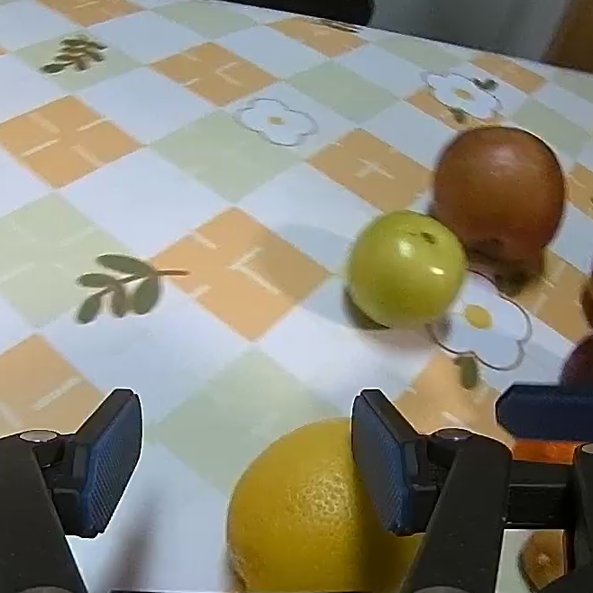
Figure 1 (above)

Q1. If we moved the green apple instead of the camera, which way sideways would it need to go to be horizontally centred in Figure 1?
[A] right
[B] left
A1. [B] left

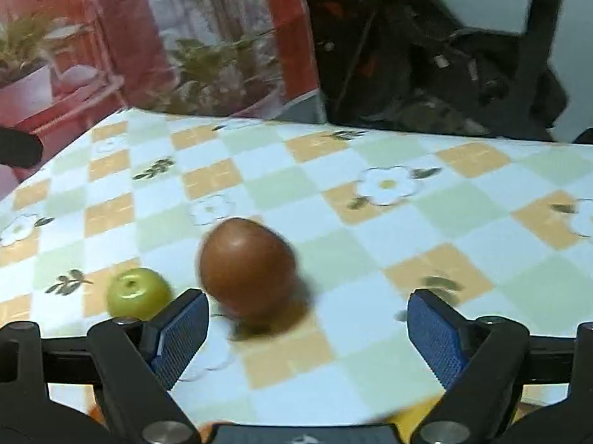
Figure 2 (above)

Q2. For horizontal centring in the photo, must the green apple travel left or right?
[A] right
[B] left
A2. [A] right

